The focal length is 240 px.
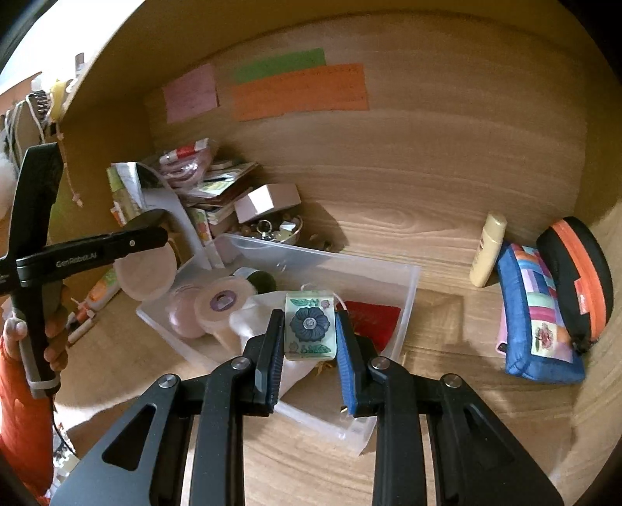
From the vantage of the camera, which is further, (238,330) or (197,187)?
(197,187)

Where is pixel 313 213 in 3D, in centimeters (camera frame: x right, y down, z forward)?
(1.0, -7.2, 37.6)

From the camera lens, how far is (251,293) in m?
0.230

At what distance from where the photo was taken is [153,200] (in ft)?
1.106

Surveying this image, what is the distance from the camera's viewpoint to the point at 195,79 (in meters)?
0.298

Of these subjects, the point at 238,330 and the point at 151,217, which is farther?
the point at 151,217

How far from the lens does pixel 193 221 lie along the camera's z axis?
340 millimetres

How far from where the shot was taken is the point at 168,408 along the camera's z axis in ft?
0.170

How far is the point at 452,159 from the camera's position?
24.0 centimetres

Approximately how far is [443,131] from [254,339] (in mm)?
293

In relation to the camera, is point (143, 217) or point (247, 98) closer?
point (247, 98)

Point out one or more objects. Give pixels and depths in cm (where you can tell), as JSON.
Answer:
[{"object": "orange-and-black case", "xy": [579, 273]}, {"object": "purple label", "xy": [224, 302], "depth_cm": 22.7}, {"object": "pink round case", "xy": [183, 317], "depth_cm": 23.3}, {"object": "blue patchwork pouch", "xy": [539, 311]}, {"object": "dark flower", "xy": [310, 325], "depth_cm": 11.5}, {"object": "cream tube", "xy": [488, 249], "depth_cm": 23.5}]

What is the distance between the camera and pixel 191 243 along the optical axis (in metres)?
0.359

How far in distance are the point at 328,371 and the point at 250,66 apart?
40.7 cm

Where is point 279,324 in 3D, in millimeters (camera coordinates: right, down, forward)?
(-13, 30, 107)

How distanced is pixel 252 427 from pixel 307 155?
0.341 m

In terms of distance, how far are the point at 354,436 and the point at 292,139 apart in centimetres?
34.7

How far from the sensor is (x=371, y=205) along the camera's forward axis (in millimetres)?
329
